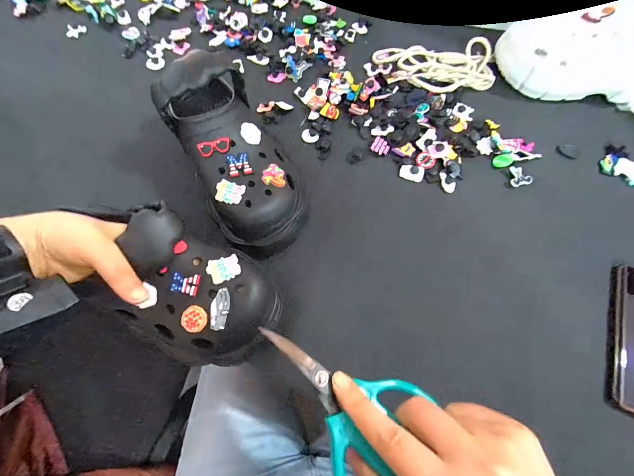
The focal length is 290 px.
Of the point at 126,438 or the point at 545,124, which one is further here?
the point at 126,438

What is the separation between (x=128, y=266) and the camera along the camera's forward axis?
0.756 ft

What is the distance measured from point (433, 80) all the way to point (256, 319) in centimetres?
44.2

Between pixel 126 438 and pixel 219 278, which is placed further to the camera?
pixel 126 438

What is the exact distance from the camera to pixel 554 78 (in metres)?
0.429

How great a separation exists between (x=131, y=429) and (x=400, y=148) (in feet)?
2.302

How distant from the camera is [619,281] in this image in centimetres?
33.6

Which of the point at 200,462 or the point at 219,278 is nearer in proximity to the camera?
the point at 219,278

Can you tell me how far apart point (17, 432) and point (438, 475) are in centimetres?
74.4

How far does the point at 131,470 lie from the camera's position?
0.541 metres

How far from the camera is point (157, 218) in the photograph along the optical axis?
0.811 feet

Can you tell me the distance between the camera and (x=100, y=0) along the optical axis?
512 millimetres

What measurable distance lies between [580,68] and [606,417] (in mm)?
449

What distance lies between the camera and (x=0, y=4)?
1.671ft

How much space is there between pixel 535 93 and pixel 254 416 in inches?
25.52

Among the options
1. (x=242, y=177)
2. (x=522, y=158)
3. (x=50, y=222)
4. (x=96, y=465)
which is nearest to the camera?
(x=50, y=222)

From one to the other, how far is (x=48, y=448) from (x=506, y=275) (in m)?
0.819

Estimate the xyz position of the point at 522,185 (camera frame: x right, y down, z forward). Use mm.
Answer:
(271, -69, 389)

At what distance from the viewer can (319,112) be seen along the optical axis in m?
0.429

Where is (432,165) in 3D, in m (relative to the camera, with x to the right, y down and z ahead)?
(0.156, -0.098, 0.397)

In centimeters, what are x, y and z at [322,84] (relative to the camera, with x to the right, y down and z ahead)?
(0.8, -22.8, 43.8)

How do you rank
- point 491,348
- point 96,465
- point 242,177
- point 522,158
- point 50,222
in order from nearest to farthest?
point 50,222, point 242,177, point 491,348, point 522,158, point 96,465

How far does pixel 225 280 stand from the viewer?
259 millimetres
